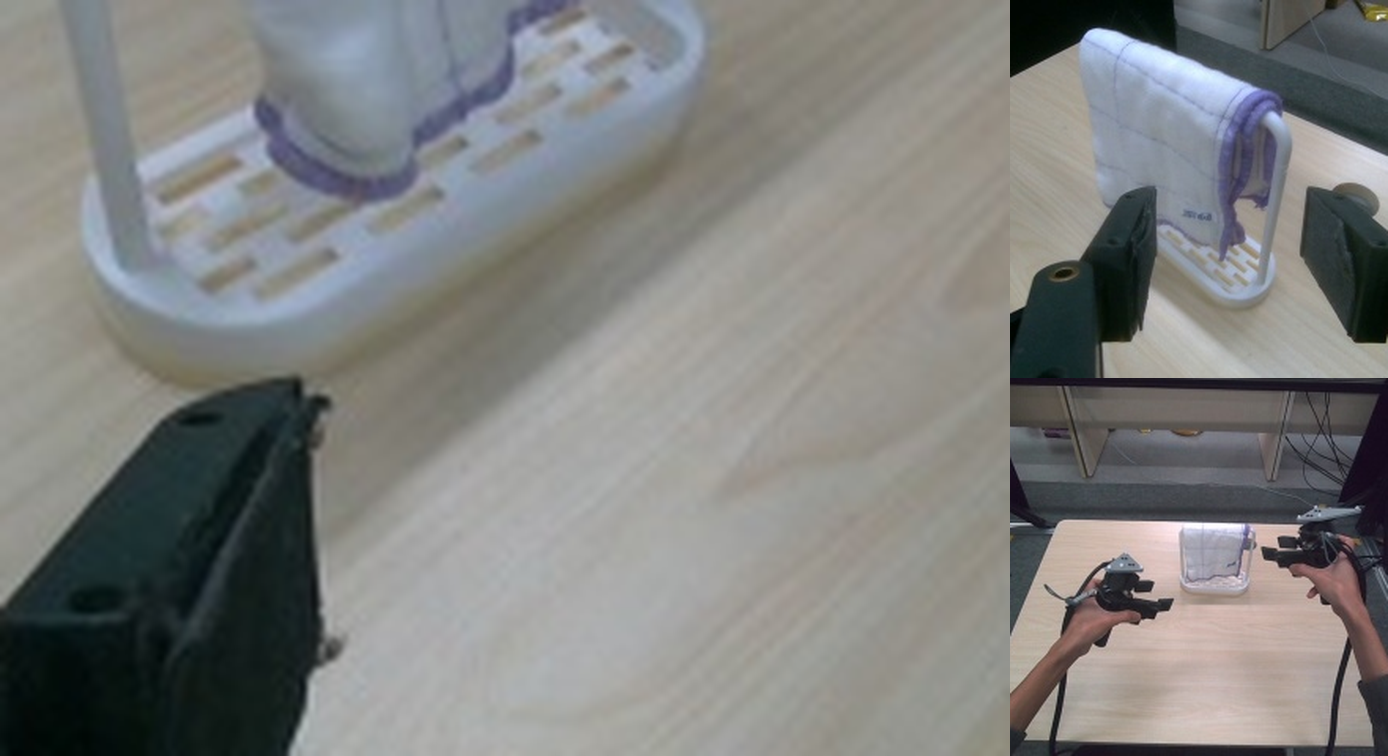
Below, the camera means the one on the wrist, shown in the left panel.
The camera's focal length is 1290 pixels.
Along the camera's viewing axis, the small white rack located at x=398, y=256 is 275 millimeters out.
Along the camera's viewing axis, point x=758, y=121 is 347 millimeters out.
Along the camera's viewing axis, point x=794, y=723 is 246 millimeters out.
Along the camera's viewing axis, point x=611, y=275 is 309 millimeters out.
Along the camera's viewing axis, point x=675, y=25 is 328 millimeters out.
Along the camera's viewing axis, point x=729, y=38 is 365 millimeters out.
